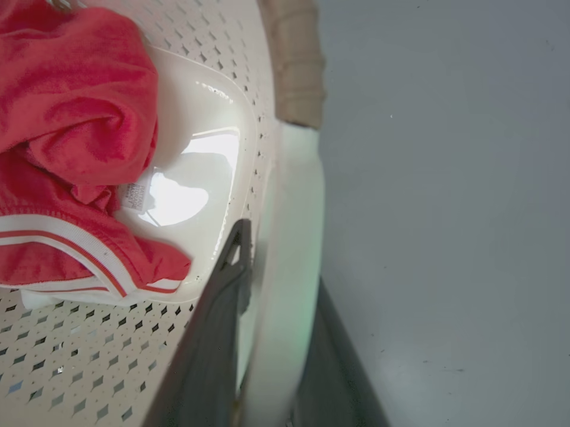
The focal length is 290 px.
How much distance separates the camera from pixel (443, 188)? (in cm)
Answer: around 27.4 cm
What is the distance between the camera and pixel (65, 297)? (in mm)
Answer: around 184 mm
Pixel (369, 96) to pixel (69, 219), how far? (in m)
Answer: around 0.251 m
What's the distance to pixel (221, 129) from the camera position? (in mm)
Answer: around 227 mm
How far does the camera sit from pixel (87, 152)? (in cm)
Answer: around 17.0 cm
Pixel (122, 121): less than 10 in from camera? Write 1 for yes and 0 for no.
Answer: 1
